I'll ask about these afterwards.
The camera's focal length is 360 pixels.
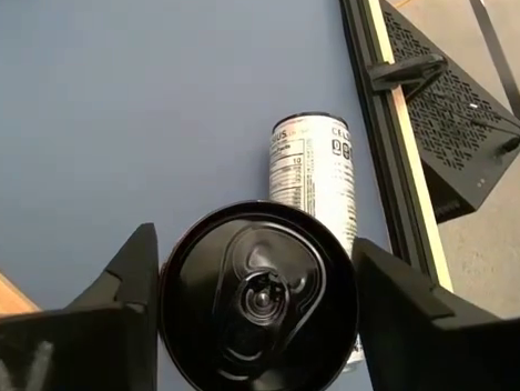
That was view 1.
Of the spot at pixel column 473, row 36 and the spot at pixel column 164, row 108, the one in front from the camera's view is the spot at pixel column 164, row 108.
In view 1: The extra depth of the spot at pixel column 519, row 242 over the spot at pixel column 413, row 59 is 96 centimetres.
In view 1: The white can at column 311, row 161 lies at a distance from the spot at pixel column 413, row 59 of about 13 centimetres.
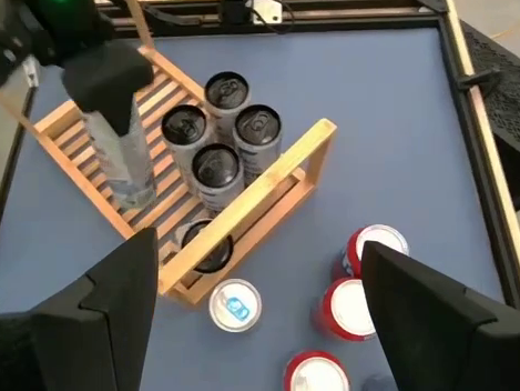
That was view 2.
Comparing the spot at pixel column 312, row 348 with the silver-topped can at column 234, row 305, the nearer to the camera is the silver-topped can at column 234, row 305.
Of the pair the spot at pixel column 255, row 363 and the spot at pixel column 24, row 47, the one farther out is the spot at pixel column 255, row 363.
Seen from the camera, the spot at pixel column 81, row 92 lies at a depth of 26 centimetres.
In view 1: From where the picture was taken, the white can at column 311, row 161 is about 23 centimetres away.
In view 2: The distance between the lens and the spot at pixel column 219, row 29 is 66 centimetres.
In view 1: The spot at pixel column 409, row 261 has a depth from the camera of 25 centimetres.
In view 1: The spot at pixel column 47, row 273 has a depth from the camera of 21 centimetres.
